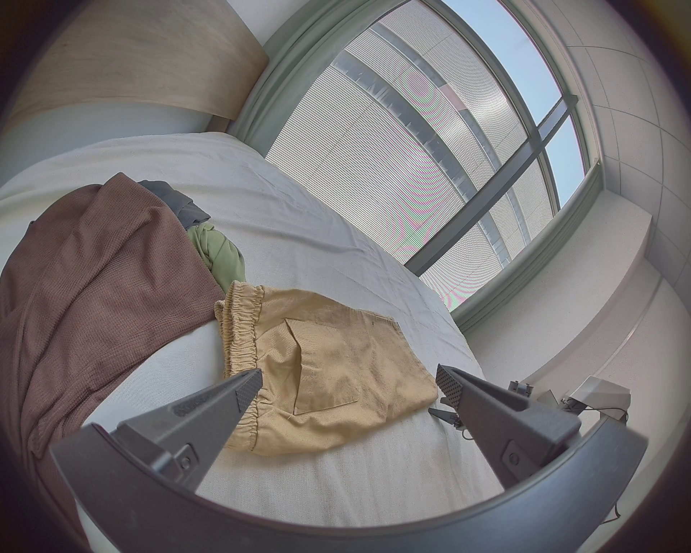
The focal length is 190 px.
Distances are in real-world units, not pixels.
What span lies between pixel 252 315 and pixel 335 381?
140 mm

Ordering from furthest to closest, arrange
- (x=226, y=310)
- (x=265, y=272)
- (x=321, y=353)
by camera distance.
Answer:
(x=265, y=272) > (x=321, y=353) > (x=226, y=310)

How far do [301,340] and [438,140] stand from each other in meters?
1.40

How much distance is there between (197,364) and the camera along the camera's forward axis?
0.13m

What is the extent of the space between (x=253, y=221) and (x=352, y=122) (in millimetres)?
951

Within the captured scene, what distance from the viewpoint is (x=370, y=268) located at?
0.75 meters

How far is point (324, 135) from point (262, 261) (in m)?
0.99

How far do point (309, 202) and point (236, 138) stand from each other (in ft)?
1.92

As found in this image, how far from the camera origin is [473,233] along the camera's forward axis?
4.254 ft

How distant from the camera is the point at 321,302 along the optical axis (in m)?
0.29

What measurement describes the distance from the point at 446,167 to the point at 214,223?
1.40 meters

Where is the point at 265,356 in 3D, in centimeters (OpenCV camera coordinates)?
(-7.9, 7.8, 16.8)

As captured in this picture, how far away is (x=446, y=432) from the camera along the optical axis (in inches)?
12.96

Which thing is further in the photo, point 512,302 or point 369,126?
point 512,302

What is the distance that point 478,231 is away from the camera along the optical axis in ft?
4.22

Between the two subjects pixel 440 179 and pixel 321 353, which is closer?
pixel 321 353

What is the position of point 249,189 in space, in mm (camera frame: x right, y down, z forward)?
(-285, -261, 487)

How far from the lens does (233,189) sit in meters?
0.43

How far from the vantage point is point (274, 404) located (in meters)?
0.15

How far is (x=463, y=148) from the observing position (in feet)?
3.29

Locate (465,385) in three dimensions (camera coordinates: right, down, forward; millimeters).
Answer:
(52, 46, 65)

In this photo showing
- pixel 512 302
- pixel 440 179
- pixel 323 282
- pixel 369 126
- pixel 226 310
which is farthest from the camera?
pixel 512 302

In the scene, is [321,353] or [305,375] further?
[321,353]
